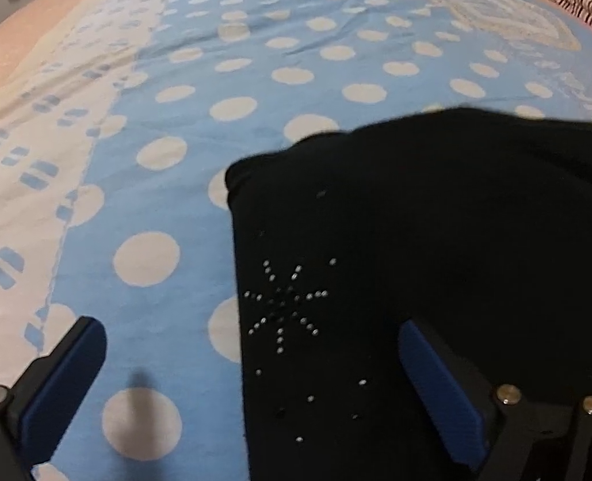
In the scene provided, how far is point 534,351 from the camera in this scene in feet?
0.335

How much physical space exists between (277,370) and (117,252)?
9.6cm

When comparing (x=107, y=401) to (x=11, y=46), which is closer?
(x=107, y=401)

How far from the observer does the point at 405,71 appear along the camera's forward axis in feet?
0.816

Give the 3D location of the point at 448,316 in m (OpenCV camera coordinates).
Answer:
(0.054, 0.027, 0.114)

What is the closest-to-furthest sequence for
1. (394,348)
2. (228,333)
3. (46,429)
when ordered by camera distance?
(46,429) < (394,348) < (228,333)

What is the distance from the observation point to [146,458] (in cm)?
10.3

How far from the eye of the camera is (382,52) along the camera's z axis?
0.270 m

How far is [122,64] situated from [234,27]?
0.122 m

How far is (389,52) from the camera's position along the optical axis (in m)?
0.269

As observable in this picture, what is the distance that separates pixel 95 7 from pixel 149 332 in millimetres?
649

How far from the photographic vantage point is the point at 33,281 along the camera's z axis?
139 mm

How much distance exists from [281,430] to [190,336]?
0.054 metres

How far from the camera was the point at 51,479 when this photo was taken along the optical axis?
0.090 meters

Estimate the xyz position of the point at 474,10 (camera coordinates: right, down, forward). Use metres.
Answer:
(0.274, -0.322, 0.384)

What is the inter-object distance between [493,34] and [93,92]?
44.4 cm

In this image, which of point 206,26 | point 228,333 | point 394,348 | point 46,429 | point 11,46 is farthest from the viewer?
point 11,46

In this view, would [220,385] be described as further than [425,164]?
No

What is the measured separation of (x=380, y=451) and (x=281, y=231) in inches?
3.43

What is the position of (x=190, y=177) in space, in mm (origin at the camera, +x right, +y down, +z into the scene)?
(-56, -34, 180)

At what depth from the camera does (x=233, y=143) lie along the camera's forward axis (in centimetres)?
19.5

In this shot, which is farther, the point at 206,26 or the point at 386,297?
the point at 206,26

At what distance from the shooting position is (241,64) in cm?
25.7
